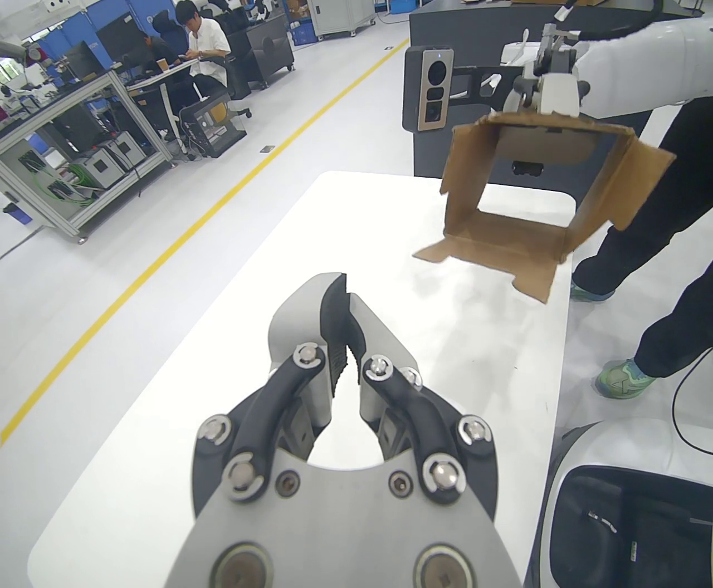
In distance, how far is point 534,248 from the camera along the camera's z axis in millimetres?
182

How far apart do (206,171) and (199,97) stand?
0.76 m

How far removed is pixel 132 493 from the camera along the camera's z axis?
1.197ft

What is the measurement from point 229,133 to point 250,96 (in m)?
1.43

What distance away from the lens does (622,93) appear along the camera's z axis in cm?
24.5

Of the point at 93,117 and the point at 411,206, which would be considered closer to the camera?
the point at 411,206

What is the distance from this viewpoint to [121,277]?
1.79 m

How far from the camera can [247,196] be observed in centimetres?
200.8

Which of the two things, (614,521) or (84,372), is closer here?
(614,521)

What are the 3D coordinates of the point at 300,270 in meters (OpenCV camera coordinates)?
(-0.094, -0.052, 0.544)

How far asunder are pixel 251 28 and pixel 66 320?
3829 millimetres

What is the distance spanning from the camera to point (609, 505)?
0.54m

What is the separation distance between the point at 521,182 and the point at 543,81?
1.05 meters

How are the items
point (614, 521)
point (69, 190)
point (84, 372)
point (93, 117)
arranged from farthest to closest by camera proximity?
point (93, 117) > point (69, 190) > point (84, 372) > point (614, 521)

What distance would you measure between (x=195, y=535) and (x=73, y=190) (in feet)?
10.41

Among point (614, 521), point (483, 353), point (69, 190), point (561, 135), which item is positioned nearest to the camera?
point (561, 135)

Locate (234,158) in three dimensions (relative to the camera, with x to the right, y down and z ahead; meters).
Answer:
(-1.054, -1.297, 2.454)

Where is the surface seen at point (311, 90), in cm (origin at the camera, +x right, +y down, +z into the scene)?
(-43.5, -248.4, 311.9)

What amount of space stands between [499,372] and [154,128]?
11.435ft

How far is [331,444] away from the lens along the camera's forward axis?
35.4 centimetres

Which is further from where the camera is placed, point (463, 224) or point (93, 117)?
point (93, 117)

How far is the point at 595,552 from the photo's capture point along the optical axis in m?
0.50

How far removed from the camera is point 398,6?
4.36m
